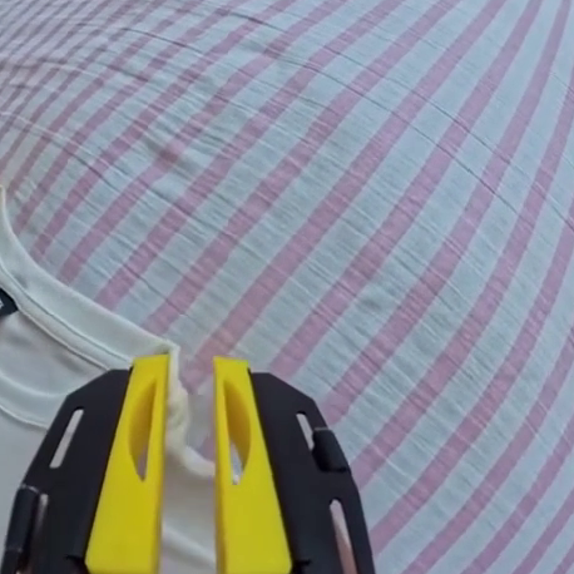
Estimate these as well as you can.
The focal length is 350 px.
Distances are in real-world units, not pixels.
est. distance the point at 342,307 to the point at 211,253	0.102 m
est. distance the point at 273,237 to the point at 354,167	0.087 m
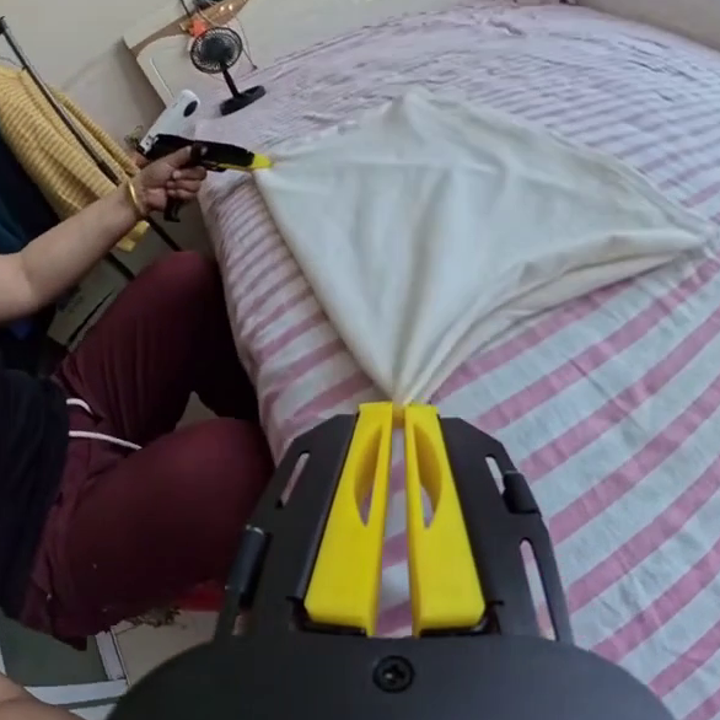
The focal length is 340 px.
est. distance the point at 168,232 to the point at 291,396	1.478 m
est. distance the point at 293,699 to the point at 641,238	0.398 m
